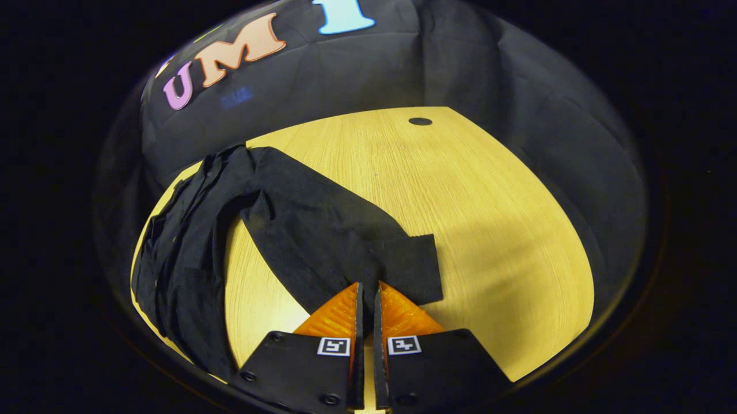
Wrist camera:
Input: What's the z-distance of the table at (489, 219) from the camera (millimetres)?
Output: 178 millimetres
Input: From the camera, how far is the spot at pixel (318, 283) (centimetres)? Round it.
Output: 16 centimetres
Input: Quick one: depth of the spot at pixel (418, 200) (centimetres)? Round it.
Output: 21 centimetres
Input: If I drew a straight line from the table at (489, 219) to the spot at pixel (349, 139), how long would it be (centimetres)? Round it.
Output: 29 centimetres
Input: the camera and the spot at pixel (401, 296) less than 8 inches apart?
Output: yes
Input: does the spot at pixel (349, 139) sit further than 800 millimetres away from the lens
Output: no
